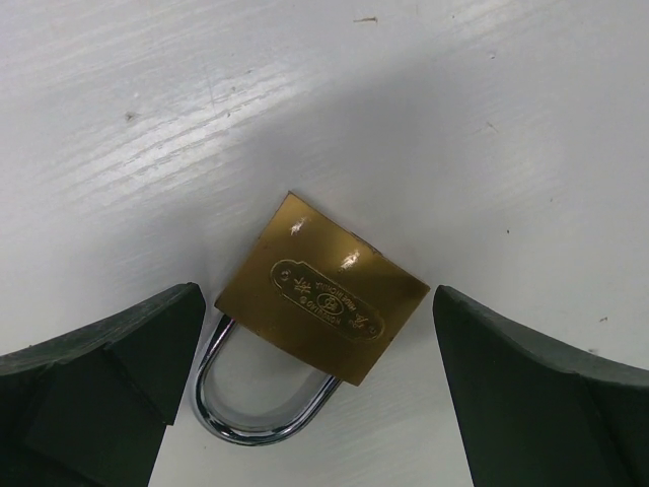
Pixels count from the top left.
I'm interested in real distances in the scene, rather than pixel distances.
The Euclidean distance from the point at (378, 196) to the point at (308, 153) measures 3.2 centimeters.
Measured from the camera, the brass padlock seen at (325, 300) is 14.7 centimeters away.
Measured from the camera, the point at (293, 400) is 17.2 centimeters away.
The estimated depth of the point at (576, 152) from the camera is 16.4 centimeters.
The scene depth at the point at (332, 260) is 14.4 centimeters.
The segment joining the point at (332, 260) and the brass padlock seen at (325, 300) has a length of 1.5 centimeters.
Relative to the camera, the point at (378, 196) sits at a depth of 15.7 centimeters.
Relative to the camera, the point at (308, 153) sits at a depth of 14.9 centimeters.
